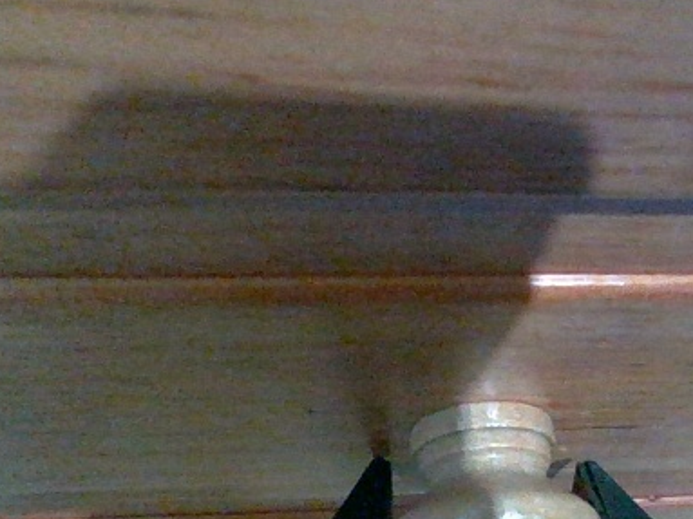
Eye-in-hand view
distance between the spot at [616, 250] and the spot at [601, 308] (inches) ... 0.3
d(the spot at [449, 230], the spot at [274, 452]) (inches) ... 1.9
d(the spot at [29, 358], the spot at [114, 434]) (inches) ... 0.7
